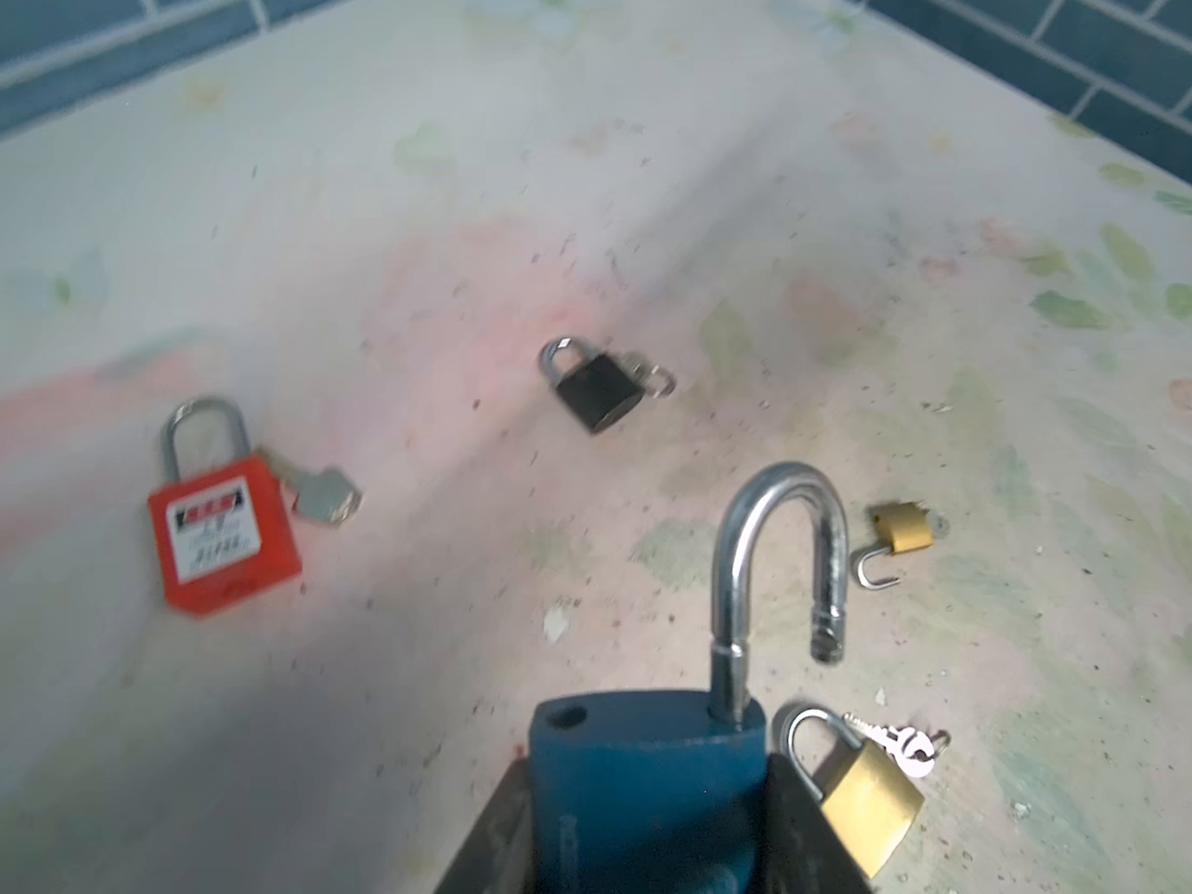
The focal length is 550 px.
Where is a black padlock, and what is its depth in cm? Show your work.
Location: (599, 389)
Edge pixels: (564, 402), (610, 356)
Size in the image = sqrt((610 - 564)**2 + (402 - 356)**2) = 65 px
Real size ~ 3.2 cm
Depth = focal length * real size / size in the image = 550 * 3.2 / 65 = 27.1 cm
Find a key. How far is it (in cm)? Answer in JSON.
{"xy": [328, 497], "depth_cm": 23.5}
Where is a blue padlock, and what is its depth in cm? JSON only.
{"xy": [648, 762], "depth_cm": 8.1}
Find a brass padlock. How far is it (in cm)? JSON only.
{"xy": [871, 803], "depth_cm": 20.2}
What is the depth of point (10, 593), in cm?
20.7
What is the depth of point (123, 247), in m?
0.281
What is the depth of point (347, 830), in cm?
18.7
